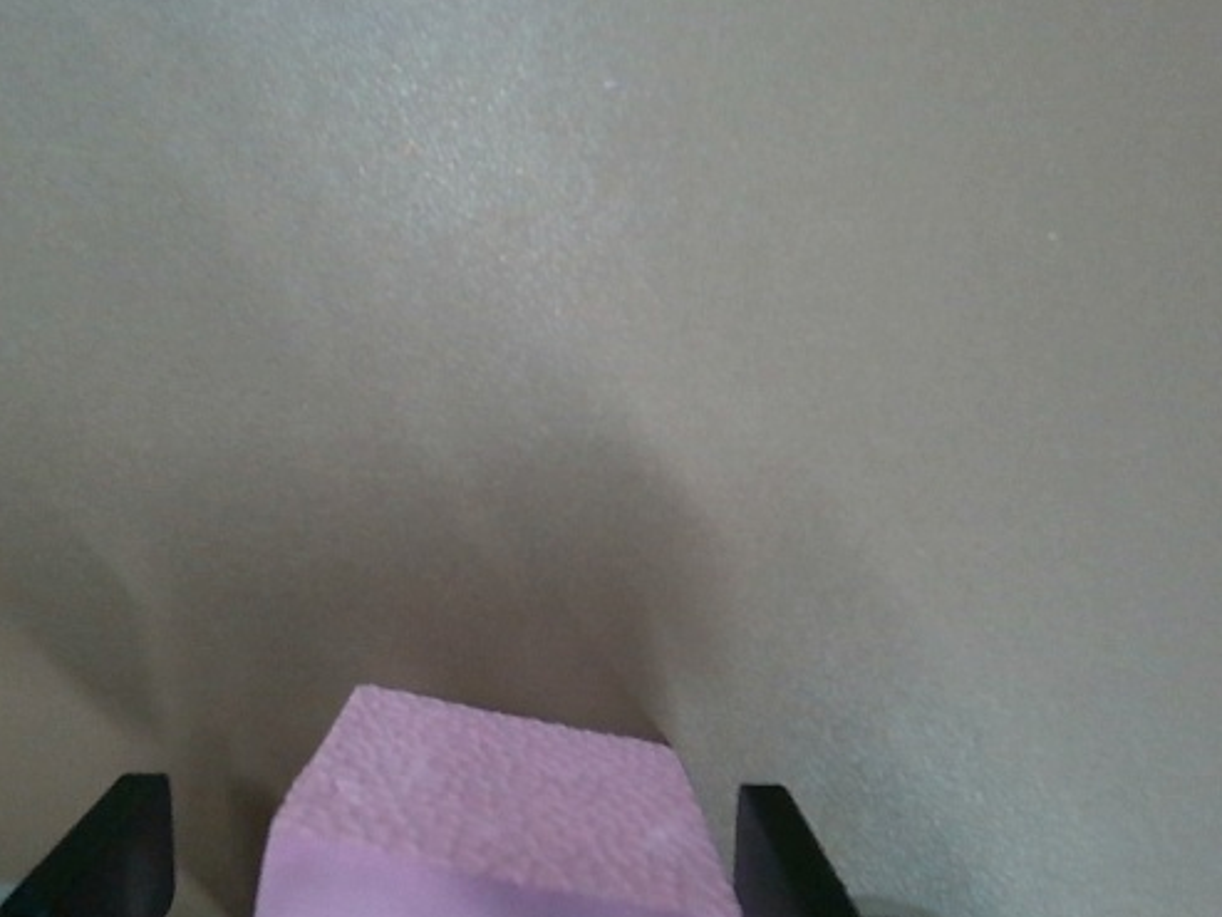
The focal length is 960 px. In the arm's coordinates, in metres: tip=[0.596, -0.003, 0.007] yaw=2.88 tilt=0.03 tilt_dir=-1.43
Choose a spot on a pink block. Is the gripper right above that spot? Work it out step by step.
Pink block: at (496, 866)
Where the gripper would land: (455, 832)
Gap right in the image ≈ 0.009 m
Gap up in the image ≈ 0.016 m, ignoring height (the point only appears below the landing spot because of the viewpoint)
Image right, in the arm's axes = (cos(yaw), sin(yaw)) = (cos(2.88), sin(2.88)) = (-0.966, 0.259)
Image up, in the arm's axes = (-sin(yaw), cos(yaw)) = (-0.259, -0.966)
Move = gap right * image right + gap up * image up = 0.009 * (-0.966, 0.259) + 0.016 * (-0.259, -0.966) = (-0.013, -0.013) m
New position = tip + move = (0.596, -0.003) + (-0.013, -0.013) = (0.583, -0.016) m
Distance to move = sqrt((-0.013)^2 + (-0.013)^2) = 0.018 m
Lined up (within 0.02 m)? 0.018 < 0.02, so yes
